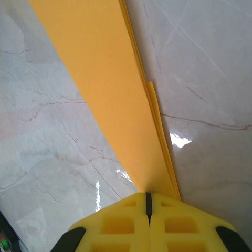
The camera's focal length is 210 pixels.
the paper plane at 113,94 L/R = left
